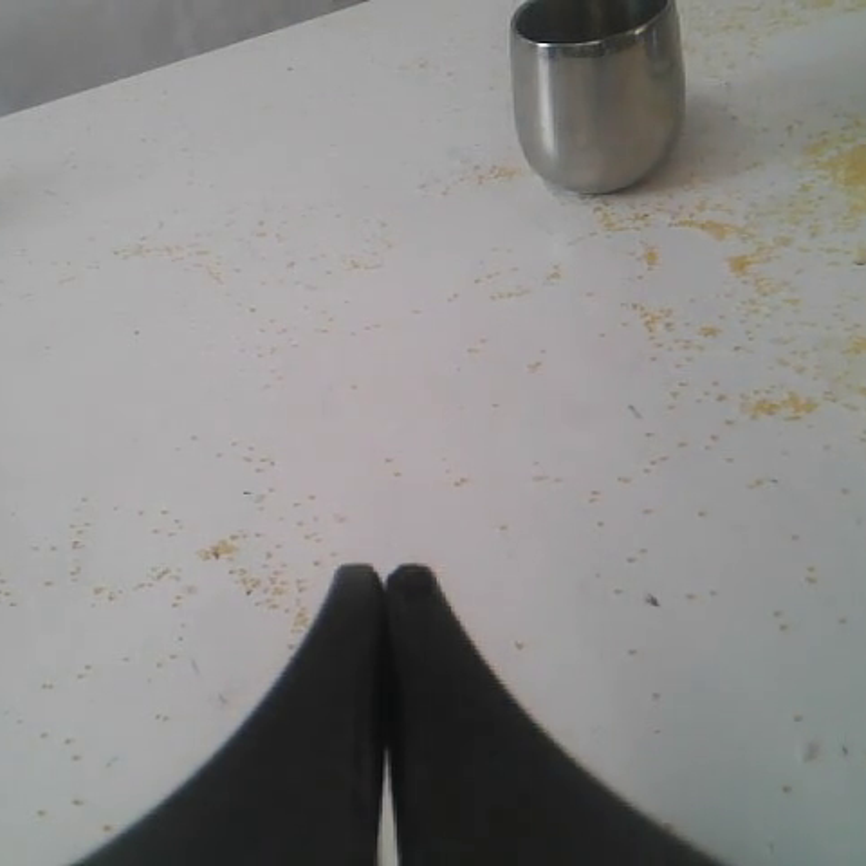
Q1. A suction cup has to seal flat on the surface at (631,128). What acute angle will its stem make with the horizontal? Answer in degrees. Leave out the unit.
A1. 2

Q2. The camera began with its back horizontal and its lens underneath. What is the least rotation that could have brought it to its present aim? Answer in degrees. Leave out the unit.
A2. 46

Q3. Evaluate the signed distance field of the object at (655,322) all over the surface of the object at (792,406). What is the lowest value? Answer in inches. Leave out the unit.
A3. 1.9

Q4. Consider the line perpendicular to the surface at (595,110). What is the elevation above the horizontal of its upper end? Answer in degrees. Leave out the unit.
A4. 4

